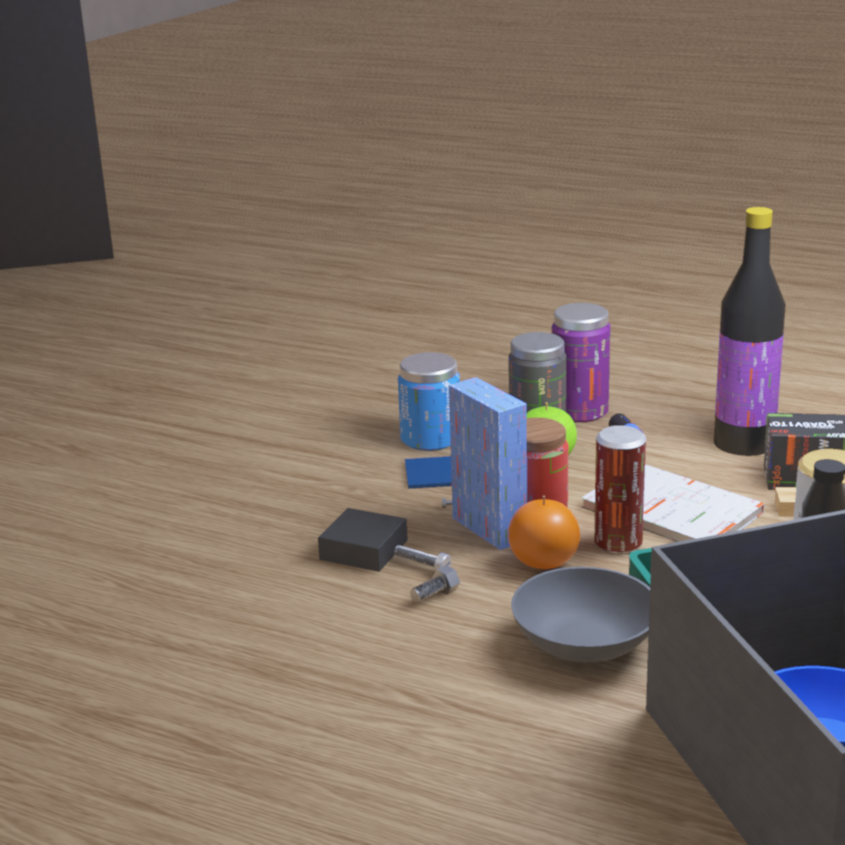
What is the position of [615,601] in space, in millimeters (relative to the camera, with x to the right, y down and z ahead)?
(194, 180, 1435)

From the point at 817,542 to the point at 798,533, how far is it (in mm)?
24

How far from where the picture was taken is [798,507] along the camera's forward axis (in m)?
1.51

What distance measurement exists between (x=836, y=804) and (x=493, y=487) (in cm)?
63.2

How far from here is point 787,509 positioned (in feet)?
5.30

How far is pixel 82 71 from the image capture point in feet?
7.96

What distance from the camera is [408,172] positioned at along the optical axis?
3.04 m

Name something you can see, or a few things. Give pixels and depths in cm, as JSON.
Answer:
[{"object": "bowl", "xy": [583, 613], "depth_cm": 143.8}]

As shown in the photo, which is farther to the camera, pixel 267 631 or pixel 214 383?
pixel 214 383

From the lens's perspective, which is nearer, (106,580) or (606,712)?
(606,712)

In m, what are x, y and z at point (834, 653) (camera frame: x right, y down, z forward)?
(0.386, 0.216, 1.336)

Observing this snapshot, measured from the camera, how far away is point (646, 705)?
1296 millimetres

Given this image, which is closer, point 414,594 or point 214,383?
point 414,594

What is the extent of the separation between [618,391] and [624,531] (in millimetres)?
449

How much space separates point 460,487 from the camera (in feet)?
5.27

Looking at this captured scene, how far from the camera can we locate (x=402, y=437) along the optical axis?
1.82 metres

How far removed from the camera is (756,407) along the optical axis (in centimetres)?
173.4

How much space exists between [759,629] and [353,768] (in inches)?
15.23
